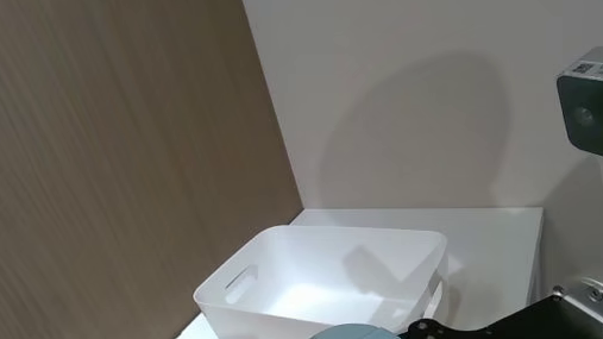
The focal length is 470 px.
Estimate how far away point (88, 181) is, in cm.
60.1
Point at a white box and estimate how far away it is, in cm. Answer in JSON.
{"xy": [299, 280], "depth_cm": 75.4}
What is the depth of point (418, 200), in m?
0.905
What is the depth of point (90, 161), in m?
0.604
